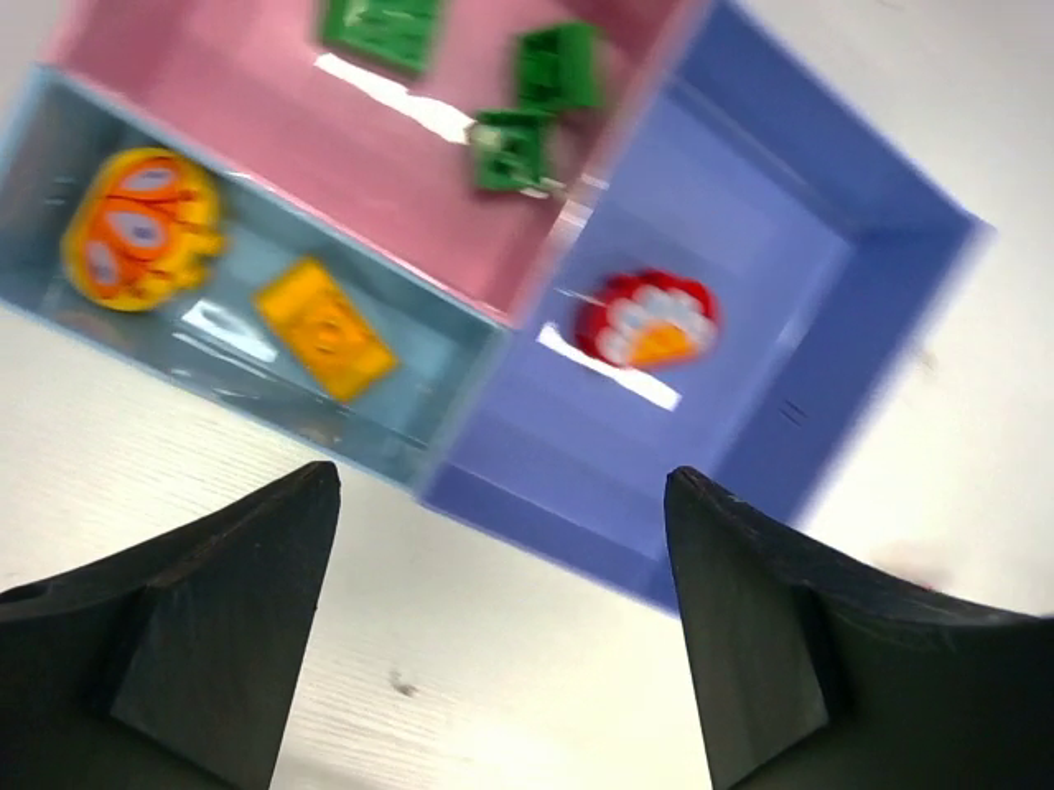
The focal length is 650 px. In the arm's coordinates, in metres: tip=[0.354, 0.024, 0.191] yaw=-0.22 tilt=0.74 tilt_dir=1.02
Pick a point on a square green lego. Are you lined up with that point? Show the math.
Square green lego: pixel (389, 32)
Going straight down, the gripper lands at: (410, 377)
Gap right in the picture ≈ -0.007 m
Gap up in the picture ≈ 0.143 m
Picture right, in the arm's axes = (cos(yaw), sin(yaw)) = (cos(-0.22), sin(-0.22)) = (0.976, -0.218)
Picture up, in the arm's axes = (-sin(yaw), cos(yaw)) = (0.218, 0.976)
Move = gap right × picture right + gap up × picture up = -0.007 × (0.976, -0.218) + 0.143 × (0.218, 0.976) = (0.024, 0.141) m
New position = tip + move = (0.354, 0.024) + (0.024, 0.141) = (0.378, 0.165) m
Length of the move = √(0.024² + 0.141²) = 0.143 m
Lined up (within 0.02 m)? 0.143 ≥ 0.02, so no
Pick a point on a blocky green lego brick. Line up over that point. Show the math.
Blocky green lego brick: pixel (557, 78)
Going straight down, the gripper lands at: (410, 377)
Gap right in the picture ≈ 0.060 m
Gap up in the picture ≈ 0.128 m
Picture right, in the arm's axes = (cos(yaw), sin(yaw)) = (cos(-0.22), sin(-0.22)) = (0.976, -0.218)
Picture up, in the arm's axes = (-sin(yaw), cos(yaw)) = (0.218, 0.976)
Move = gap right × picture right + gap up × picture up = 0.060 × (0.976, -0.218) + 0.128 × (0.218, 0.976) = (0.086, 0.112) m
New position = tip + move = (0.354, 0.024) + (0.086, 0.112) = (0.440, 0.136) m
Length of the move = √(0.086² + 0.112²) = 0.141 m
Lined up before the move (within 0.02 m)? 0.141 ≥ 0.02, so no
